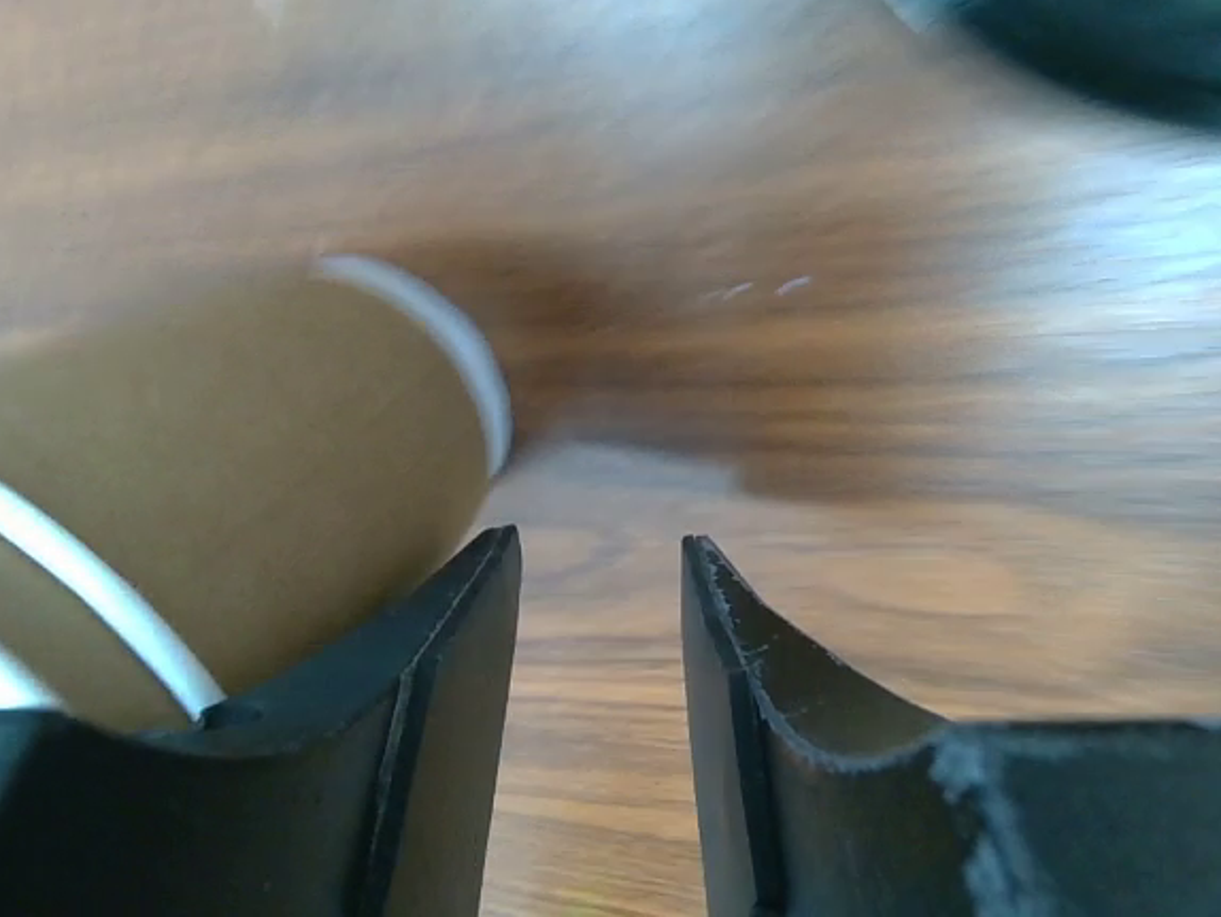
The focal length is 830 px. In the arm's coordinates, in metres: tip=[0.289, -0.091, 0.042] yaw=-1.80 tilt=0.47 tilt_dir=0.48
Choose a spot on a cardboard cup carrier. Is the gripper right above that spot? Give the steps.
Cardboard cup carrier: at (196, 486)
Where the gripper would land: (642, 475)
Offset right in the image ≈ -0.034 m
Offset up in the image ≈ 0.036 m
Image right, in the arm's axes = (cos(yaw), sin(yaw)) = (cos(-1.80), sin(-1.80)) = (-0.227, -0.974)
Image up, in the arm's axes = (-sin(yaw), cos(yaw)) = (0.974, -0.227)
Move = offset right × image right + offset up × image up = -0.034 × (-0.227, -0.974) + 0.036 × (0.974, -0.227) = (0.043, 0.025) m
New position = tip + move = (0.289, -0.091) + (0.043, 0.025) = (0.332, -0.066) m
Distance to move = √(0.043² + 0.025²) = 0.050 m
Lined up (within 0.02 m)? 0.050 ≥ 0.02, so no
